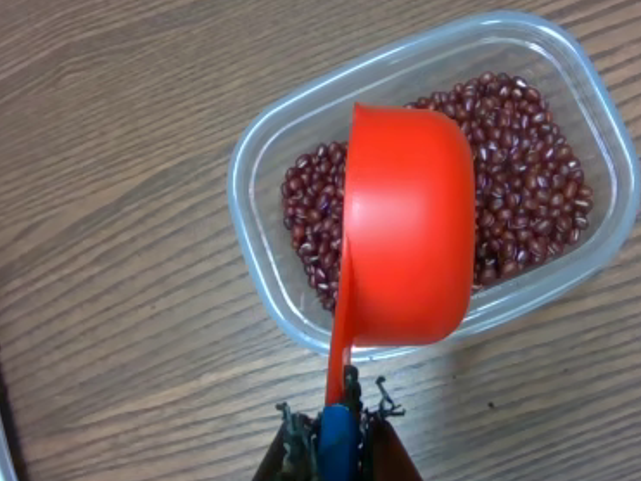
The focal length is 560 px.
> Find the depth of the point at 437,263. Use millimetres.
104 millimetres
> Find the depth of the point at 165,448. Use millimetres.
306 millimetres
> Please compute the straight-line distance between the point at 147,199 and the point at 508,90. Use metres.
0.206 metres
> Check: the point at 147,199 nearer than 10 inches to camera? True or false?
False
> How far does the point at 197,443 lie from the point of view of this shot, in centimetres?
30.3 centimetres
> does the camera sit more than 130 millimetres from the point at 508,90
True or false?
True
